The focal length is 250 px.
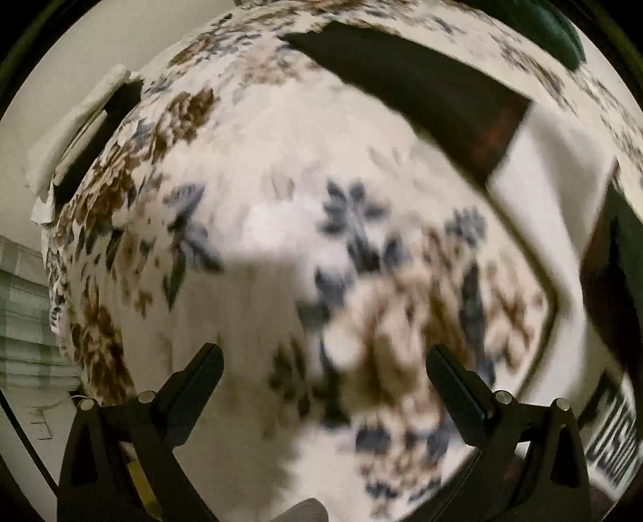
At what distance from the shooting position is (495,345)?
0.120 m

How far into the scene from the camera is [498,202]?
142mm

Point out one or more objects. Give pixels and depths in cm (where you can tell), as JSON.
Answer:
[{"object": "bed cover", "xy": [257, 200], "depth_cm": 16.2}, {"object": "dark band", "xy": [422, 88]}]

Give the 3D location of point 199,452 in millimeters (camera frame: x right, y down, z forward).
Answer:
(-90, 130, 125)

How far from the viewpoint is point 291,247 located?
15.1 cm

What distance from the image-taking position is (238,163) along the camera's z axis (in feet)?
0.568

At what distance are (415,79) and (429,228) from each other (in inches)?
6.45

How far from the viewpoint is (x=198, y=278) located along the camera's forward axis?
0.154m

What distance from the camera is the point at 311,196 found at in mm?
158

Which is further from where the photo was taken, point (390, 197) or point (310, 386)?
point (390, 197)

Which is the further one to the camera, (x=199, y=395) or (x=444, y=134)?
(x=444, y=134)

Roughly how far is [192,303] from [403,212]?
6.02 inches

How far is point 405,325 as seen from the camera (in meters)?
0.131

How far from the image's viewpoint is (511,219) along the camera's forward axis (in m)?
0.138

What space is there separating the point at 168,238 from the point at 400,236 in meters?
0.170

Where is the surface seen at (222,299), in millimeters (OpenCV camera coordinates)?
(-66, 17, 148)

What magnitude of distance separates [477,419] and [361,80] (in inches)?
10.57

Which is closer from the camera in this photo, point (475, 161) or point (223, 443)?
point (223, 443)
